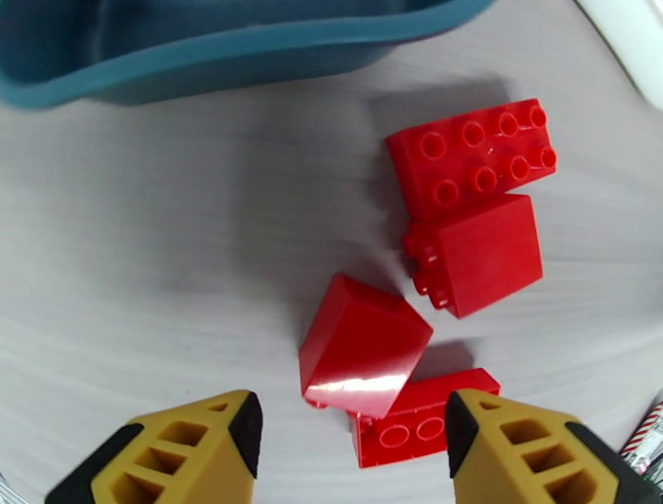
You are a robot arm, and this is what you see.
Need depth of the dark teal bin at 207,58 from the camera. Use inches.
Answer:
2.1 inches
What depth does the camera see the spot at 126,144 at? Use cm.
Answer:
10.9 centimeters
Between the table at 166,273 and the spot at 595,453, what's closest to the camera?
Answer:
the spot at 595,453
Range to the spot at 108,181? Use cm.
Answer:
11.0 centimeters
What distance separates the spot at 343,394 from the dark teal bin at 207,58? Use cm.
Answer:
10.0 centimeters
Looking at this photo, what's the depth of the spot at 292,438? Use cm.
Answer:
14.0 centimeters
